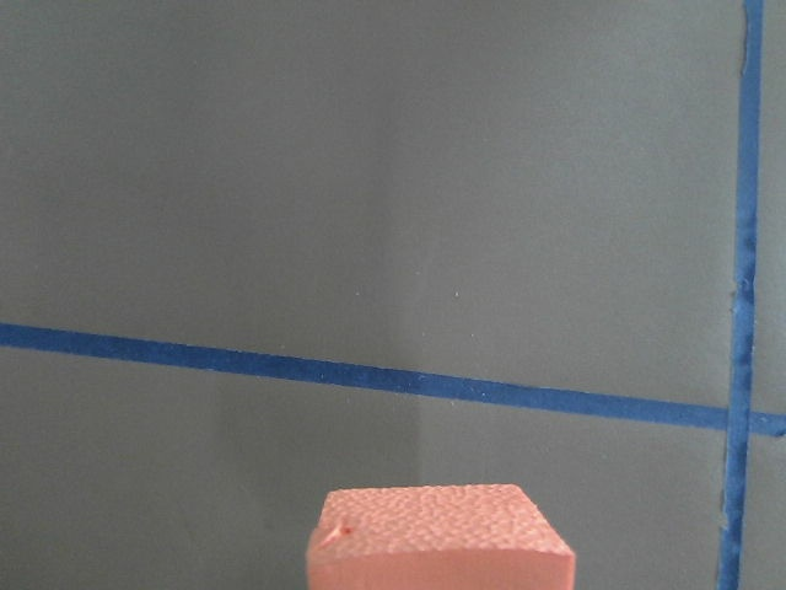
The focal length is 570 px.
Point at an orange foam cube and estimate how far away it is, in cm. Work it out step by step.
Pixel: (436, 541)
Endpoints: (311, 537), (559, 537)
Apparent size = 559 - 311 = 248 px
Physical size ~ 5.6 cm
Depth = focal length * physical size / apparent size = 570 * 5.6 / 248 = 12.9 cm
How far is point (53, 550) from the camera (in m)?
0.23
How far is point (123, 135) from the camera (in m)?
0.25
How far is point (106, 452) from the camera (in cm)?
23.8
